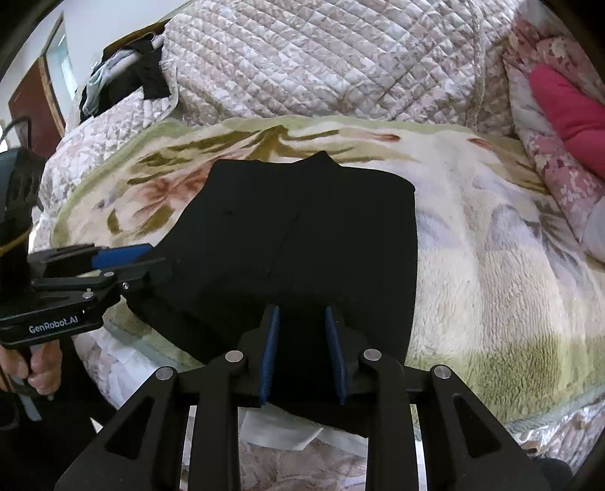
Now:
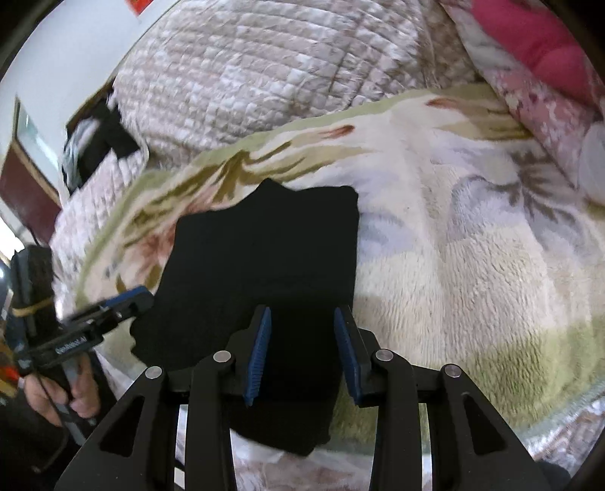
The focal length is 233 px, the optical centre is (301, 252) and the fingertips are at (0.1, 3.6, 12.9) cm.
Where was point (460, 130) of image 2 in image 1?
[496, 170]
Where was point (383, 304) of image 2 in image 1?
[438, 288]
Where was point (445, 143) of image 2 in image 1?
[486, 174]
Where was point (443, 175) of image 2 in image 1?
[485, 198]
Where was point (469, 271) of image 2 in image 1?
[506, 276]
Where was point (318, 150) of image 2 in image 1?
[369, 145]
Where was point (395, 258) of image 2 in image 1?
[446, 252]
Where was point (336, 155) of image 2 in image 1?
[387, 154]
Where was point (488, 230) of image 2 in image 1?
[522, 247]
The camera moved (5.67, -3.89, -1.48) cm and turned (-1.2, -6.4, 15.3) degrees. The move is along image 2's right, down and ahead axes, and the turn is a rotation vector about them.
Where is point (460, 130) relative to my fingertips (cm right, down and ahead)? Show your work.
In image 1: (496, 170)
Lens distortion: too large to triangulate
Depth by eye ≈ 19.4 cm
Right of the camera ≈ 18.4 cm
Down from the camera ≈ -14.1 cm
From the fingertips = (right, down, depth) − fingertips = (18.4, -14.1, 19.4) − (0.1, 3.6, 12.9) = (18.3, -17.7, 6.5) cm
Between the fingers? no
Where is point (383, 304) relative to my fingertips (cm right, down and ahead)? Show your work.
In image 1: (438, 288)
Lens distortion: too large to triangulate
Depth by eye ≈ 14.0 cm
Right of the camera ≈ 5.2 cm
Down from the camera ≈ 3.3 cm
From the fingertips = (right, down, depth) − fingertips = (5.2, 3.3, 14.0) − (0.1, 3.6, 12.9) = (5.1, -0.3, 1.1) cm
Between the fingers? no
